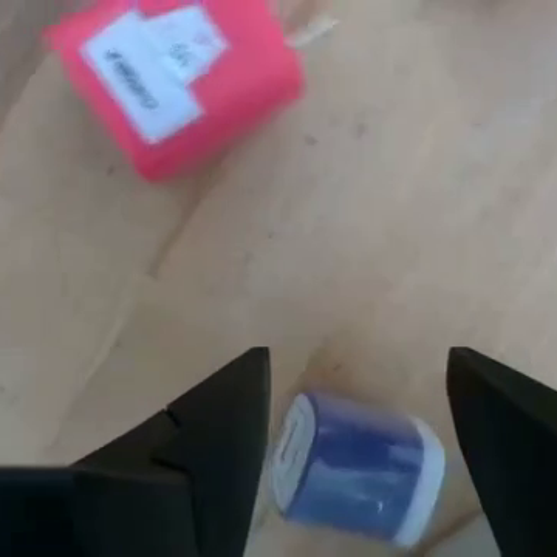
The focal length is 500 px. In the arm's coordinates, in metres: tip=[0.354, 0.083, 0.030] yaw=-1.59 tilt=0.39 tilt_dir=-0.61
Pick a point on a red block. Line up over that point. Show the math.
Red block: at (177, 78)
Where the gripper would land: (327, 345)
Offset right in the picture ≈ -0.038 m
Offset up in the picture ≈ 0.054 m
Picture right, in the arm's axes = (cos(yaw), sin(yaw)) = (cos(-1.59), sin(-1.59)) = (-0.019, -1.000)
Picture up, in the arm's axes = (-sin(yaw), cos(yaw)) = (1.000, -0.019)
Move = offset right * picture right + offset up * picture up = -0.038 * (-0.019, -1.000) + 0.054 * (1.000, -0.019) = (0.055, 0.037) m
New position = tip + move = (0.354, 0.083) + (0.055, 0.037) = (0.409, 0.120) m
Distance to move = sqrt(0.055^2 + 0.037^2) = 0.066 m
Lined up to begin with (within 0.02 m)? 0.066 >= 0.02, so no
